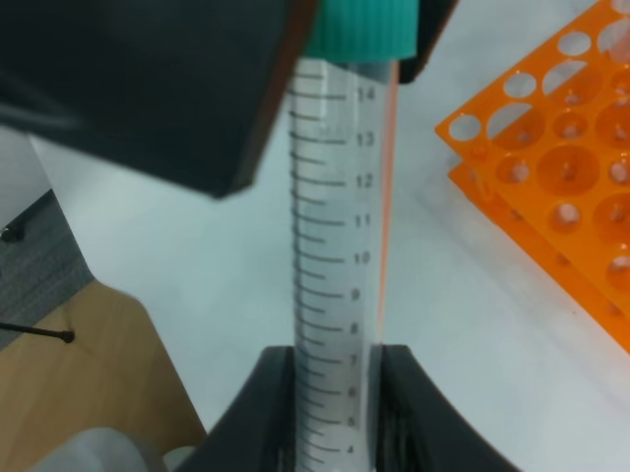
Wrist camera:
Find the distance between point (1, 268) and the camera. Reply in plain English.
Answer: Measured from the camera, point (1, 268) is 168.0 centimeters away.
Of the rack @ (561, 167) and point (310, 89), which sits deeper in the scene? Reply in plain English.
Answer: Given the rack @ (561, 167) and point (310, 89), the farther one from the lens is the rack @ (561, 167).
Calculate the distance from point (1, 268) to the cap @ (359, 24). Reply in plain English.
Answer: Taking depth into account, point (1, 268) and the cap @ (359, 24) are 183.0 centimeters apart.
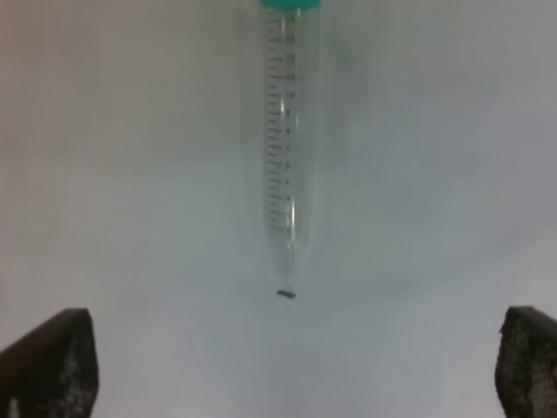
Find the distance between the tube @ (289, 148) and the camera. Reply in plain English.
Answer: Measured from the camera, the tube @ (289, 148) is 20.7 centimeters away.
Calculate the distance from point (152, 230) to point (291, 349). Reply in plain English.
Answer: Taking depth into account, point (152, 230) and point (291, 349) are 7.7 centimeters apart.
